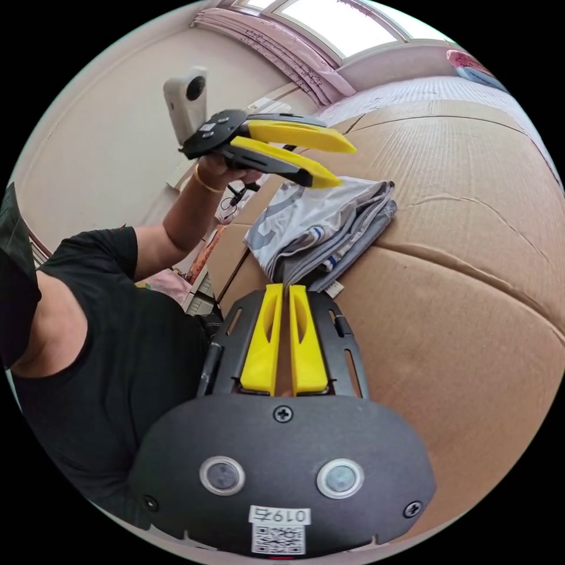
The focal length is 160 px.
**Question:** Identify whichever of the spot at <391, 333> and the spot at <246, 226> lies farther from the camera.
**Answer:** The spot at <246, 226>.

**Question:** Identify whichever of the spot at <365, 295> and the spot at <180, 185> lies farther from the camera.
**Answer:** The spot at <180, 185>.

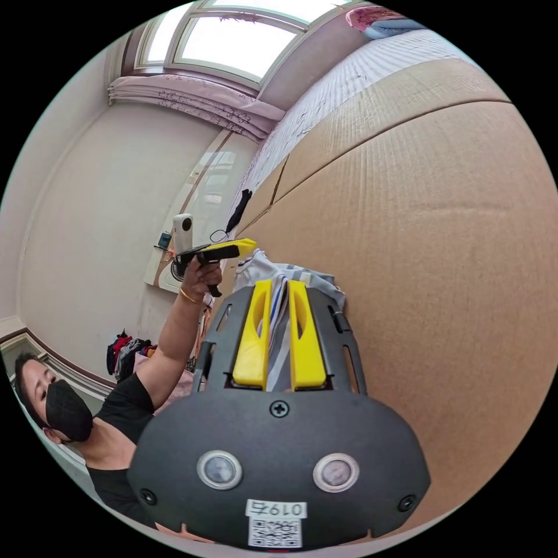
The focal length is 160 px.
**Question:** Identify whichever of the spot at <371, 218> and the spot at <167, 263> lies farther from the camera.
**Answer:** The spot at <167, 263>.

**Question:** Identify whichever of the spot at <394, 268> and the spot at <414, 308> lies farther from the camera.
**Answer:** The spot at <394, 268>.

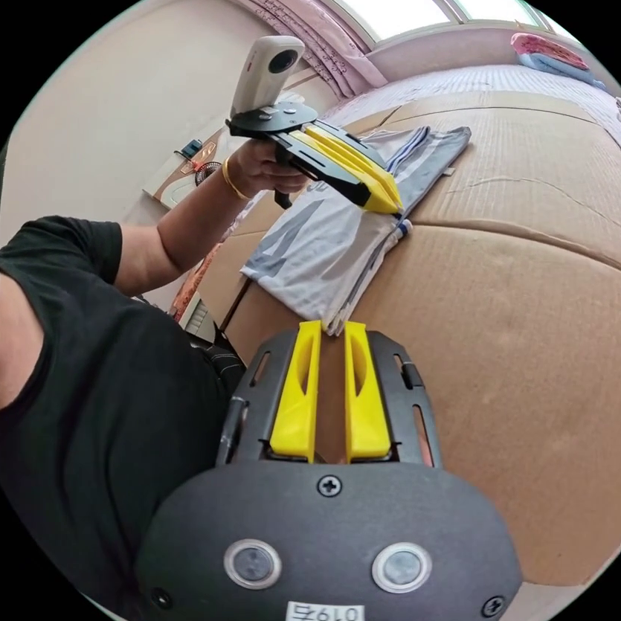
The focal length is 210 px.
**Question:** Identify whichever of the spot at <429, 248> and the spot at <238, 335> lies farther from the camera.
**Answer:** The spot at <238, 335>.

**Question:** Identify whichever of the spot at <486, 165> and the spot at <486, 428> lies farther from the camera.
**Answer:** The spot at <486, 165>.

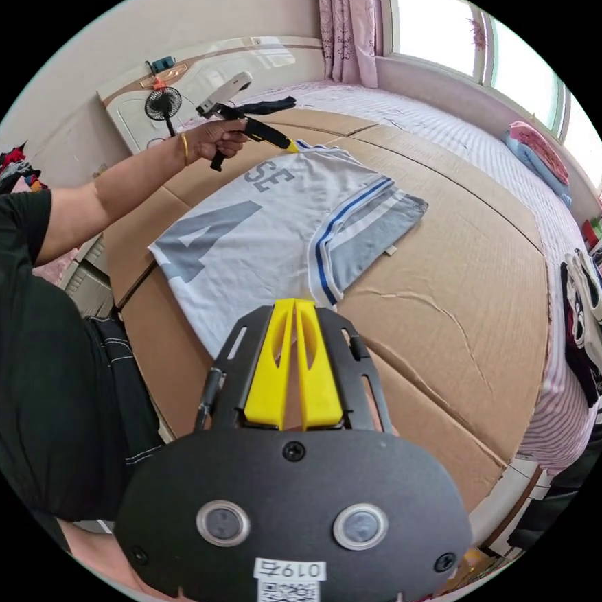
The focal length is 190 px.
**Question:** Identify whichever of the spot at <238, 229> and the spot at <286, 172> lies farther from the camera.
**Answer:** The spot at <286, 172>.

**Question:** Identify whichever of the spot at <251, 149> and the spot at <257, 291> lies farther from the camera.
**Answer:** The spot at <251, 149>.

